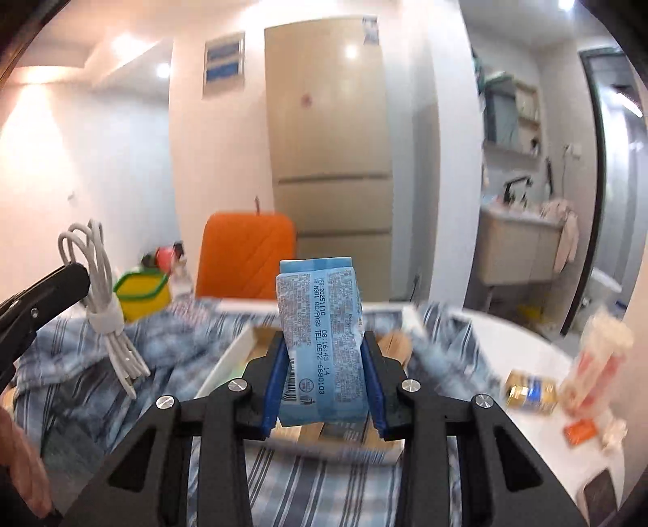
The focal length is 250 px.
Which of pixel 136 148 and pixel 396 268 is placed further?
pixel 136 148

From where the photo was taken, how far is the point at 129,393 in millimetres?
248

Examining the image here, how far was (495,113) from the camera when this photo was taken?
115.6 cm

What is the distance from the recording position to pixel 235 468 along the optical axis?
0.153 feet

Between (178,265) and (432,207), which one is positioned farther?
(178,265)

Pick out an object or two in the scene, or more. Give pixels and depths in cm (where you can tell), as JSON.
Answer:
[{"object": "blue tissue pack", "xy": [322, 333], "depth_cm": 10.9}, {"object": "blue plaid cloth", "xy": [81, 385]}, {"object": "white table", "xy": [544, 447]}, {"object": "cup", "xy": [600, 361]}, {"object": "cardboard box", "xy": [227, 365], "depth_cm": 31.8}]

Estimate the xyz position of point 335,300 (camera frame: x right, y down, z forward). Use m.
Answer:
(0.005, 0.013, 0.117)

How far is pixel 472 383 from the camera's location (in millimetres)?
262

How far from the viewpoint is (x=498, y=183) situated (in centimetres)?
135.4

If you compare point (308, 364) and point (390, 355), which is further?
point (390, 355)

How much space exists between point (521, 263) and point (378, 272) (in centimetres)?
93.2

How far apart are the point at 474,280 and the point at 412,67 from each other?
151.5cm

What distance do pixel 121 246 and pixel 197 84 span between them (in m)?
2.055

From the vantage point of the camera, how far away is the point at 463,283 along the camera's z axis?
1230mm

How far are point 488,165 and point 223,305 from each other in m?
1.773

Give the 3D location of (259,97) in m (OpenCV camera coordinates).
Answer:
(-0.409, -1.122, 1.265)

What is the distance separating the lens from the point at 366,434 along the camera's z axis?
233mm

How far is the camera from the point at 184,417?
0.064 metres
